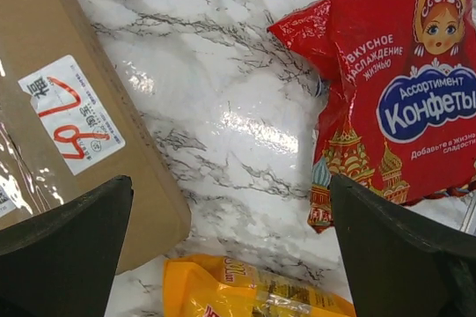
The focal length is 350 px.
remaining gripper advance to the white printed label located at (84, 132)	7.8cm.
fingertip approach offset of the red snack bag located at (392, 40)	17.3cm.
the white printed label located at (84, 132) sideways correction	10.6cm left.
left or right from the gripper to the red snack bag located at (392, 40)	Right.
